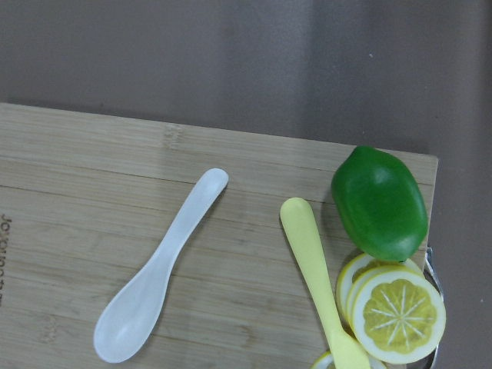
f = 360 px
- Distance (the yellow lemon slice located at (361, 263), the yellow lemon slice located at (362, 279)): 0.01 metres.
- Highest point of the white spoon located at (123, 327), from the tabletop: 0.03 metres.
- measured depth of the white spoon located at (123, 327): 0.25 metres.
